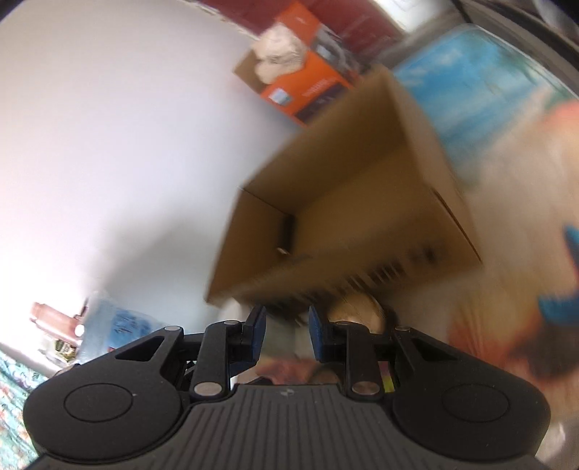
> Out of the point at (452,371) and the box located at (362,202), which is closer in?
The point at (452,371).
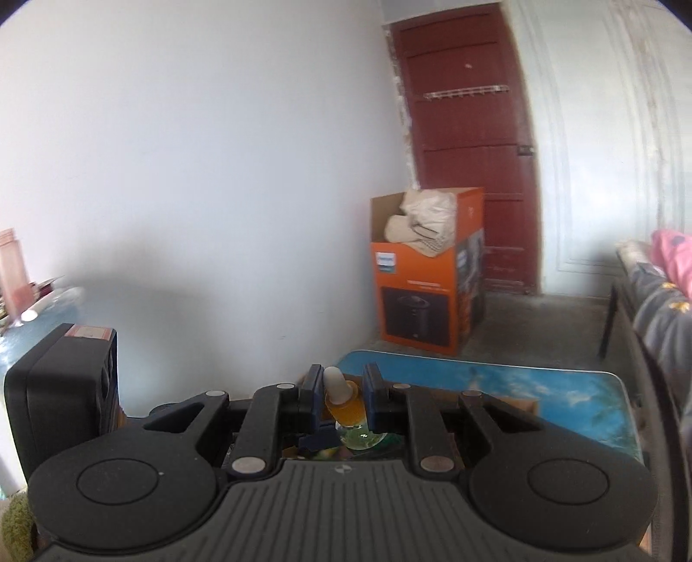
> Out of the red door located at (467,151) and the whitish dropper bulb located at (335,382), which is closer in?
The whitish dropper bulb.
